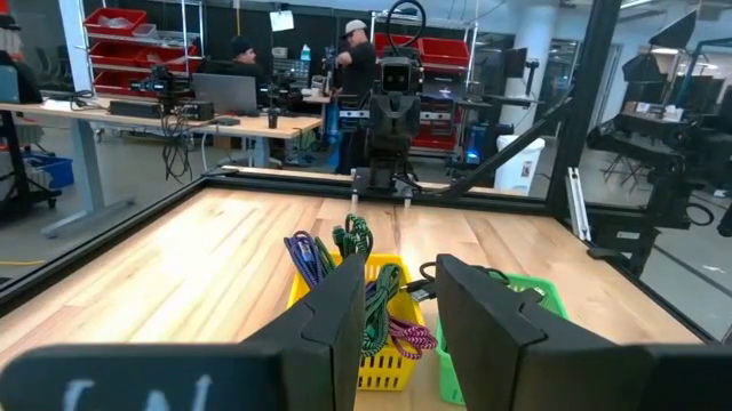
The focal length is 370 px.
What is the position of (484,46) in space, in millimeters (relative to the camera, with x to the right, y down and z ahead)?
(1311, -1858, 4193)

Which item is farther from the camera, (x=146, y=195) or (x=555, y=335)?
(x=146, y=195)

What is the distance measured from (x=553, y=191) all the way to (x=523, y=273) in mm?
306

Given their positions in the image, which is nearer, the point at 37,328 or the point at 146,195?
the point at 37,328

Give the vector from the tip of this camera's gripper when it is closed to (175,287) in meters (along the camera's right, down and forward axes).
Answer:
(-0.231, 0.070, 0.310)

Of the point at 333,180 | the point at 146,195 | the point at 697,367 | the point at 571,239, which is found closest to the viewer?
the point at 697,367

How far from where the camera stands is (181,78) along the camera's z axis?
2158mm

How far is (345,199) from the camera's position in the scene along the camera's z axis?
2.505 ft

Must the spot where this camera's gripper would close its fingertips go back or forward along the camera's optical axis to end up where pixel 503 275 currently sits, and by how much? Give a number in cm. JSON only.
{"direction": "forward", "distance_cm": 28.3}

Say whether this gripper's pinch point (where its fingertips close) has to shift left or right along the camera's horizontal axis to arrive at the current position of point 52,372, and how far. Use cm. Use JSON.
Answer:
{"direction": "left", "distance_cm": 4.1}

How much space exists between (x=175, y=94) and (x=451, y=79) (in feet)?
8.628

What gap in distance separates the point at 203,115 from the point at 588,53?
74.11 inches

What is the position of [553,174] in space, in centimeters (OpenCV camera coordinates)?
(37.4, -7.1, 75.0)

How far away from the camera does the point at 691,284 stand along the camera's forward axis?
2.313 meters

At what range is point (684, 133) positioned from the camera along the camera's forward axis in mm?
719

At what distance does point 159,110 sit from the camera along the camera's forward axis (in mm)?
1988

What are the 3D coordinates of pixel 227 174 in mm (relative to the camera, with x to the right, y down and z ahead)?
(-308, -76, 800)

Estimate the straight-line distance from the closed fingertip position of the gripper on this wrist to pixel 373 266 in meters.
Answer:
0.305

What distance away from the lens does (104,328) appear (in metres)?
0.347

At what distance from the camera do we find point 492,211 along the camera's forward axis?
764mm

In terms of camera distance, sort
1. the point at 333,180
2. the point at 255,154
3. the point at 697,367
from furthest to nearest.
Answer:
1. the point at 255,154
2. the point at 333,180
3. the point at 697,367

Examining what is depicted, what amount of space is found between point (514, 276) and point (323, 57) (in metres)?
4.731

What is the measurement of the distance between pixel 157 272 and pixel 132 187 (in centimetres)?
323.3

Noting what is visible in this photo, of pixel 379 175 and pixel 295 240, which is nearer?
pixel 295 240

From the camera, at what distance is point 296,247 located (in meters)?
0.370

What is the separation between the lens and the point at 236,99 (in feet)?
7.502

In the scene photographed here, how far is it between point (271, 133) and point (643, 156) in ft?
5.090
